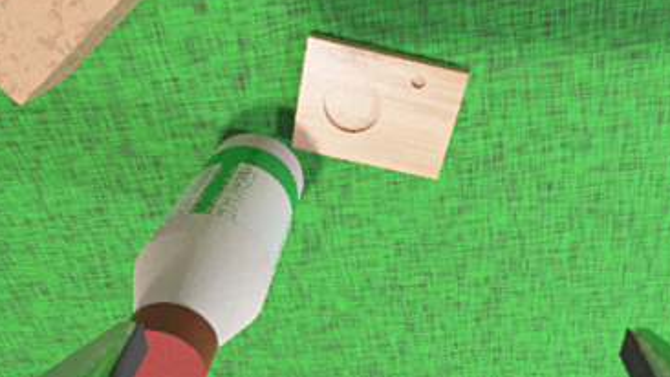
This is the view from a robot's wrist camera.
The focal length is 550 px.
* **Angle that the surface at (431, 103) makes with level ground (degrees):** 0
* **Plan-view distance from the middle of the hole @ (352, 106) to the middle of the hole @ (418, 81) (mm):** 32
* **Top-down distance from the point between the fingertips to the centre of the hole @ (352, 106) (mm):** 20
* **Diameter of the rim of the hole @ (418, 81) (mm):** 7
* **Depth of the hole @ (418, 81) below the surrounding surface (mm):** 3
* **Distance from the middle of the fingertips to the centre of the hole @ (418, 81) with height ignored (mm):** 14
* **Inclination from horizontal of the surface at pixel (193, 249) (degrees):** 67
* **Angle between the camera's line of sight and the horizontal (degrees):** 61
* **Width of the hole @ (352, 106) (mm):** 27
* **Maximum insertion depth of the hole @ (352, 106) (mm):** 4
